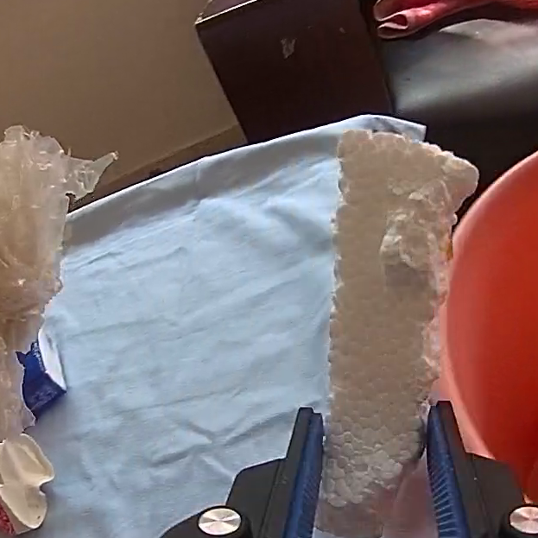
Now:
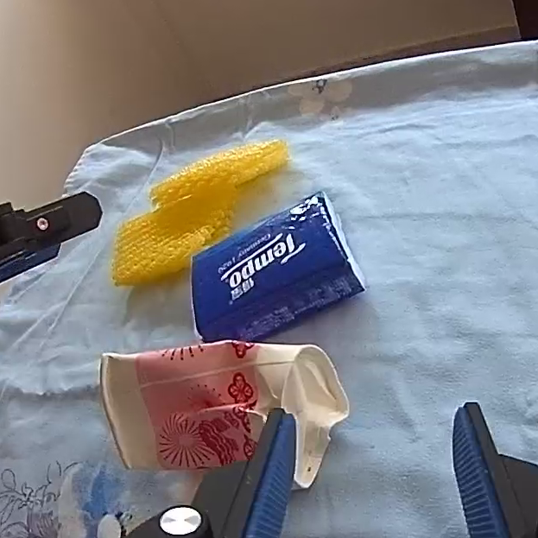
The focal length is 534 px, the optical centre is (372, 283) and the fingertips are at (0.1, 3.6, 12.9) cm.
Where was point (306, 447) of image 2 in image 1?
[31, 502]
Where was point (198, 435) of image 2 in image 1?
out of view
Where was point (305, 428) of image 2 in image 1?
[24, 489]
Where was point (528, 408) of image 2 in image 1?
[153, 456]
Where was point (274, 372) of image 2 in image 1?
out of view
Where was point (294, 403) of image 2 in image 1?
[12, 473]
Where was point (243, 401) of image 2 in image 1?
out of view
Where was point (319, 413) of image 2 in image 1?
[34, 478]
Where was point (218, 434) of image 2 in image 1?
out of view
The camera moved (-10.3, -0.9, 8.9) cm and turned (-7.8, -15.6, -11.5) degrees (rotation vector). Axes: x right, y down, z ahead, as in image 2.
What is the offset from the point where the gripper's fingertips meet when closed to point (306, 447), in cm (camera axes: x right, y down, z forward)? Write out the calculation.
Same point in image 1: (31, 502)
Lens distortion: too large to triangulate
Estimated depth ≈ 18.1 cm
Right of the camera ≈ -2.3 cm
Down from the camera ≈ 5.8 cm
Offset = (right, down, depth) − fingertips = (-2.3, 5.8, 18.1) − (0.1, 3.6, 12.9) = (-2.4, 2.2, 5.2) cm
Between the fingers? no
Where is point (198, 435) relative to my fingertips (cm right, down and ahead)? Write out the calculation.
Same point in image 1: out of view, so can't triangulate
Estimated depth ≈ 18.8 cm
Right of the camera ≈ -6.6 cm
Down from the camera ≈ 5.7 cm
Offset = (right, down, depth) − fingertips = (-6.6, 5.7, 18.8) − (0.1, 3.6, 12.9) = (-6.7, 2.1, 5.9) cm
Between the fingers? no
